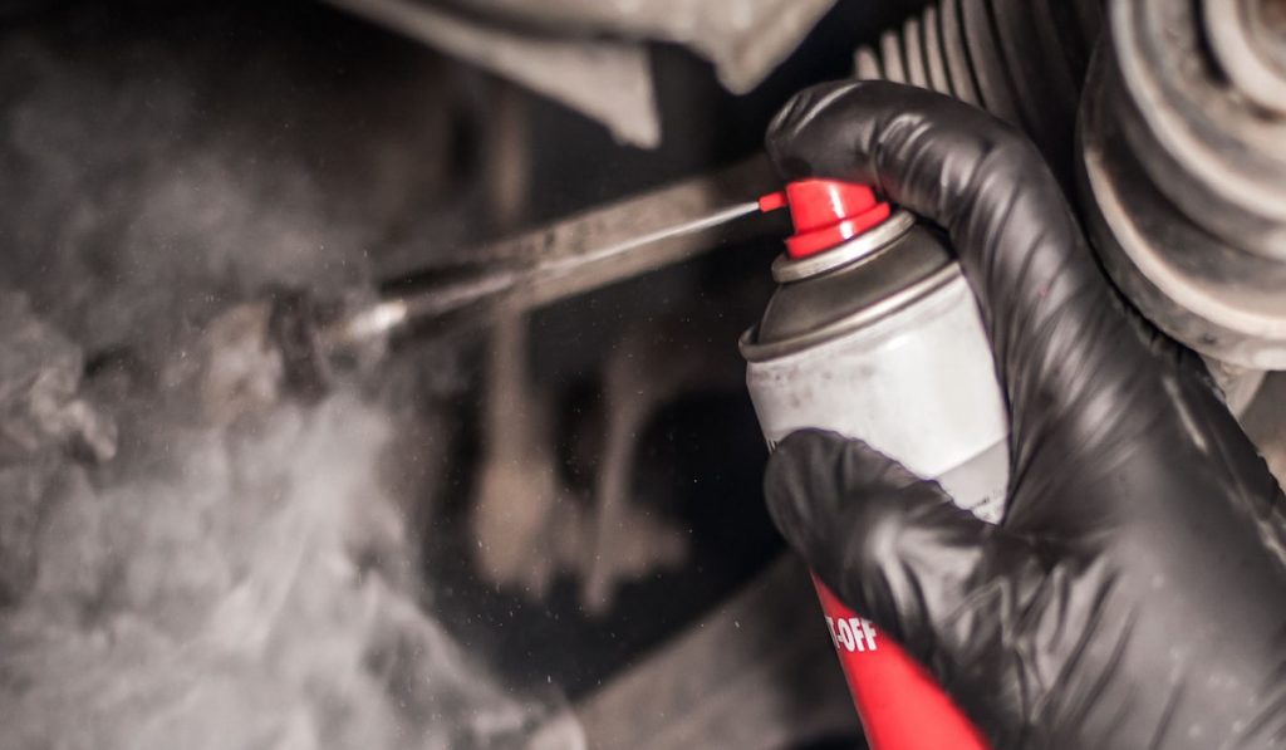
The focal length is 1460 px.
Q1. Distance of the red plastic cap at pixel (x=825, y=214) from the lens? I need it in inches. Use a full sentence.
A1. Seen from the camera, the red plastic cap at pixel (x=825, y=214) lies at a depth of 16.5 inches.

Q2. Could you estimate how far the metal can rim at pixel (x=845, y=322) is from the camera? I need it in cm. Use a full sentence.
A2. The distance between the lens and the metal can rim at pixel (x=845, y=322) is 39.3 centimeters.

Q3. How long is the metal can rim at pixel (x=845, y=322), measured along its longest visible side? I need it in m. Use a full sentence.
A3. Measured along its longest side, the metal can rim at pixel (x=845, y=322) is about 0.063 meters.

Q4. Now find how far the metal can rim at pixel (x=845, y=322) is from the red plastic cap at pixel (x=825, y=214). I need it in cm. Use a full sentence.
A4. The Euclidean distance from the red plastic cap at pixel (x=825, y=214) to the metal can rim at pixel (x=845, y=322) measures 4.1 centimeters.

